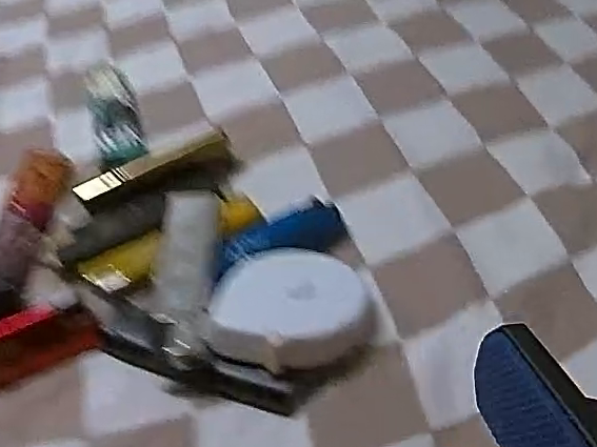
Sweeping the teal packet seen at x=114, y=106 closer to the white round disc: fingers go on which side of the teal packet seen at x=114, y=106, right or left, in the camera view? Left
In a re-render with exponential distance fog, which would show weaker contrast, the teal packet seen at x=114, y=106 or the white round disc? The teal packet
If the box drawn around the white round disc is expanded until it covers the grey tube too, which vertical edge of the box stays where it was, the left or right one? Right
After rotating the image 180 degrees, would the grey tube be shown higher than the teal packet seen at x=114, y=106? Yes
Treating the image as a 2D array with row 0 at the bottom, is the teal packet seen at x=114, y=106 in a higher-numbered row than the grey tube? Yes
